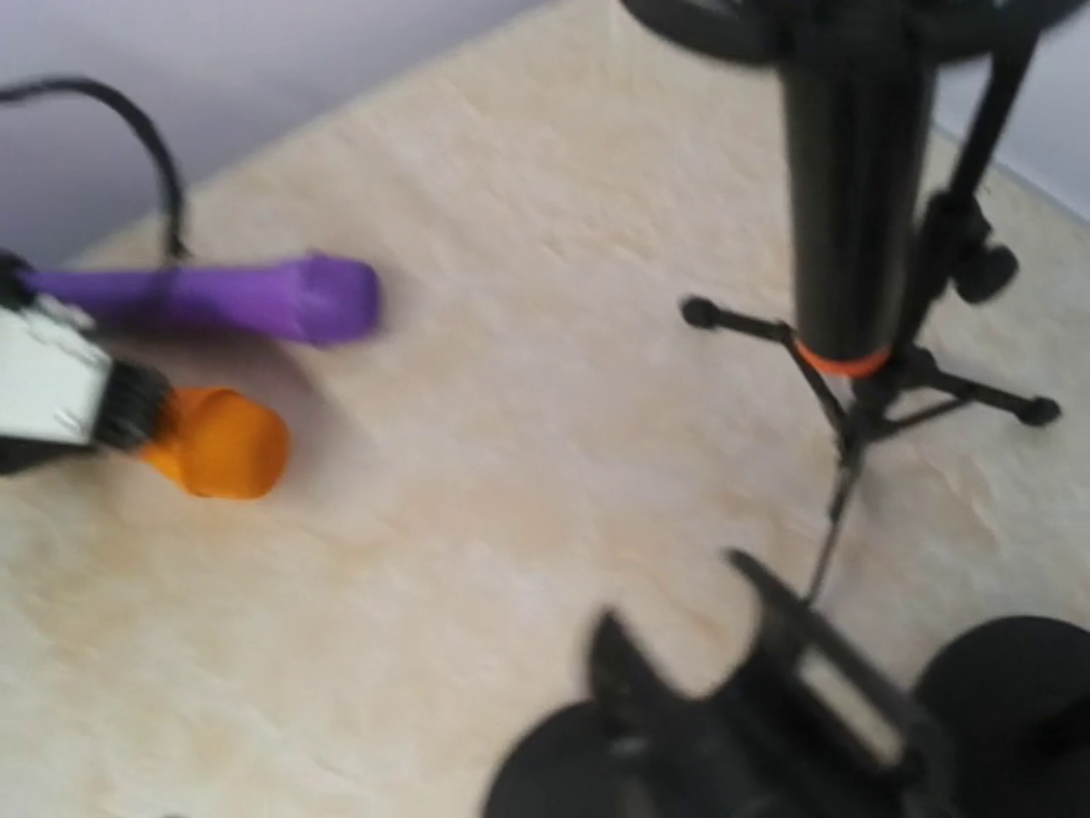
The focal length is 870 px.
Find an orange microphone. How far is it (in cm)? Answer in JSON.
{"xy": [217, 443], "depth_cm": 34.5}
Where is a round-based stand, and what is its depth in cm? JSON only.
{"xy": [1012, 673], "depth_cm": 31.4}
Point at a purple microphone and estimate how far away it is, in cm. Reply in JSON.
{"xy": [315, 299], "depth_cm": 40.9}
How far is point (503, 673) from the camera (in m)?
0.345
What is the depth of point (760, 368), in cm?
42.1
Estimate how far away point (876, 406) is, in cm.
33.1
